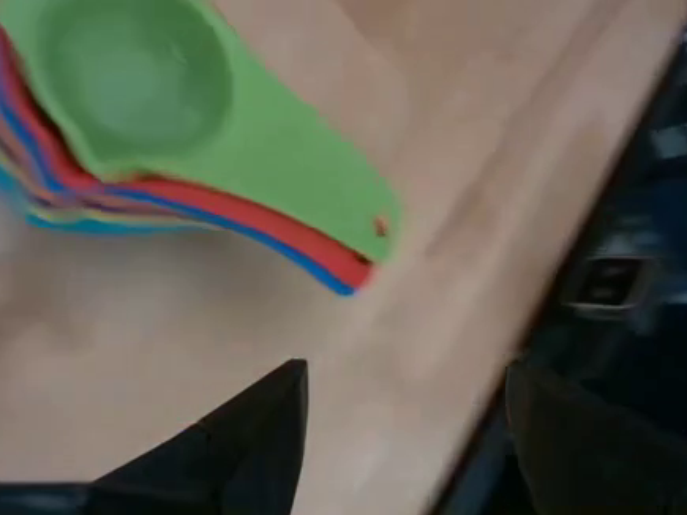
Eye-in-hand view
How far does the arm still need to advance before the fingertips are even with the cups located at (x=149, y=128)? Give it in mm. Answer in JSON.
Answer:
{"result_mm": 61}
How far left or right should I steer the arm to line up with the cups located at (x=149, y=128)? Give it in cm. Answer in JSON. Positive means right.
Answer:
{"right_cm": -7.2}
